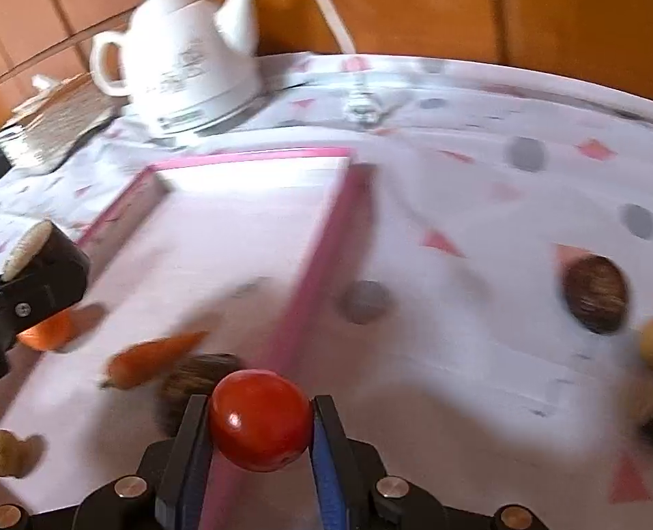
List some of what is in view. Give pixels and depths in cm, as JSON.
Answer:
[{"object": "patterned tablecloth", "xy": [508, 432], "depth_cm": 15.9}, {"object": "carrot", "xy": [152, 357], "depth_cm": 19.9}, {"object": "red tomato", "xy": [260, 421], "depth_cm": 10.1}, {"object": "dark brown round fruit", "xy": [595, 292], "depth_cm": 18.2}]

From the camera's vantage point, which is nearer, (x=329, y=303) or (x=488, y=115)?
(x=329, y=303)

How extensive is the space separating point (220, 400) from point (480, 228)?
0.658 feet

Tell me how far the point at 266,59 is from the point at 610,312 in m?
0.482

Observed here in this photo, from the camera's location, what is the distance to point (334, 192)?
0.244 m

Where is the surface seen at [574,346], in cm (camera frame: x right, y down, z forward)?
(12.8, 3.8, 18.4)

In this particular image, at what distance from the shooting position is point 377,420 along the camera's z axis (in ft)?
0.567

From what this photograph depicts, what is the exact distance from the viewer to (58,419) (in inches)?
7.50

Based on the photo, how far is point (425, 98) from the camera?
0.400 m

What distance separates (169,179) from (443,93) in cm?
28.3

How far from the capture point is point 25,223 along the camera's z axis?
40.8 centimetres

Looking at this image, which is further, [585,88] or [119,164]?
[119,164]

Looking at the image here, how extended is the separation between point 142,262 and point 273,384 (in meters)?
0.211

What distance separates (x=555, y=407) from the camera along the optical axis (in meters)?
0.163

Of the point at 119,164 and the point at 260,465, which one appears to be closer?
the point at 260,465

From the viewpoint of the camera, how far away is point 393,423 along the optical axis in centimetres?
17.1

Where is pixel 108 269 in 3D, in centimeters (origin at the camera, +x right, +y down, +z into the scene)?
(-16.2, 0.2, 28.5)

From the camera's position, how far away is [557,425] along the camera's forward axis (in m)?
0.157
